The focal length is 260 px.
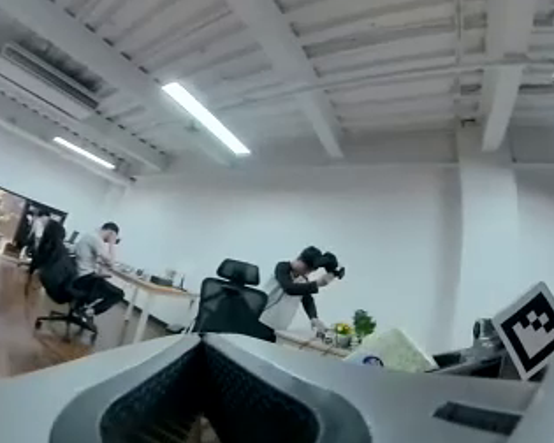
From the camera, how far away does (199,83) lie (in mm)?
2540

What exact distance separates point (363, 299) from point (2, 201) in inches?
229.71

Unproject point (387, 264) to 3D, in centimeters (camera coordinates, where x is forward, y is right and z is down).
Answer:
(266.7, 109.3, 42.6)

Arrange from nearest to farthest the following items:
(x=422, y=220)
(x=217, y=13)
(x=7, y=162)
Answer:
(x=217, y=13), (x=422, y=220), (x=7, y=162)

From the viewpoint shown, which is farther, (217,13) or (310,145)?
(310,145)

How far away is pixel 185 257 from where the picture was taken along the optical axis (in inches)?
148.27

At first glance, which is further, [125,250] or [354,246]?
[125,250]

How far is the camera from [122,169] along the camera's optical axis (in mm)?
4674

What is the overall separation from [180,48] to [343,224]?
2.430m

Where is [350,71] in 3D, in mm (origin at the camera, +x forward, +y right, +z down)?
(2169, 697, -1282)

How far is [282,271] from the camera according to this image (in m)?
2.256

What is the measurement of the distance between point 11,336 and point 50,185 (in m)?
3.694

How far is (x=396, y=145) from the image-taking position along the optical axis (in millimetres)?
2844

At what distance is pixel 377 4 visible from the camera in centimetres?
150.3

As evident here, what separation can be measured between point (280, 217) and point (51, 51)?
3.437m

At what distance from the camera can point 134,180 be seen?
191.66 inches

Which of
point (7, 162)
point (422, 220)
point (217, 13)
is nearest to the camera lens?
point (217, 13)

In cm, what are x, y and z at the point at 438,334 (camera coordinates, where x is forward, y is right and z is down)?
(232.2, 149.9, 102.7)

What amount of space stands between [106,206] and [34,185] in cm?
164.3

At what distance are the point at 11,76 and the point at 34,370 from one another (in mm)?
3284

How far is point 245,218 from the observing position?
3.512 m

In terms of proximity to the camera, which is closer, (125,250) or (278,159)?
(278,159)

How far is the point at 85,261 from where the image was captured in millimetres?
2144
